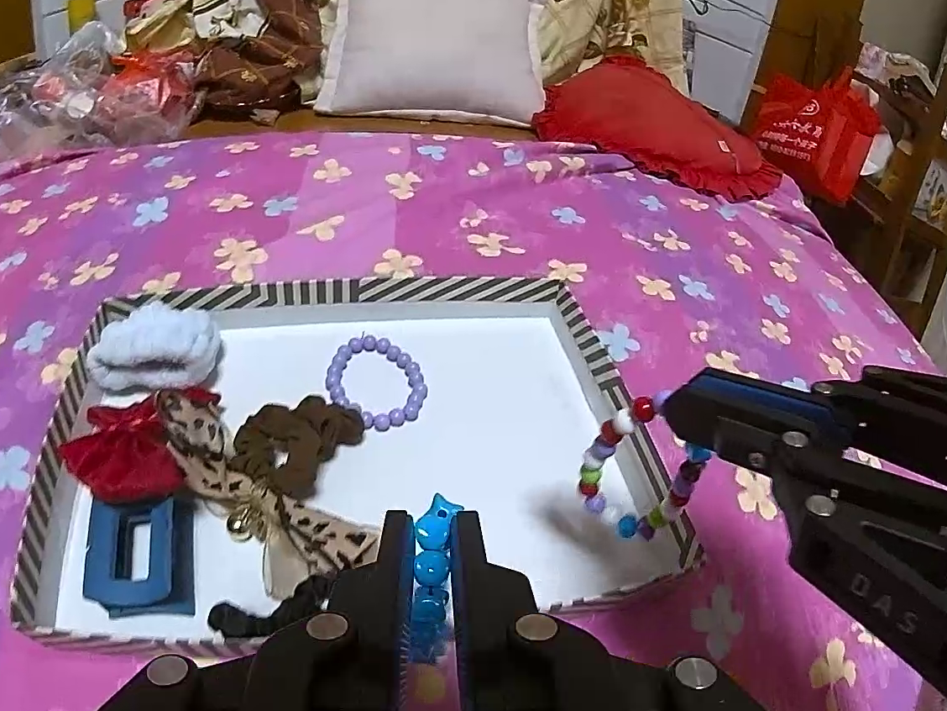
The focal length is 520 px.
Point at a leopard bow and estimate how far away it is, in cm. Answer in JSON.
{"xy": [306, 540], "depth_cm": 22.1}
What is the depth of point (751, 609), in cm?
23.9
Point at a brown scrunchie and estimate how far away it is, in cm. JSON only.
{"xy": [310, 430], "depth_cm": 25.0}
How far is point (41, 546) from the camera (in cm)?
19.5
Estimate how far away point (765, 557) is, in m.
0.263
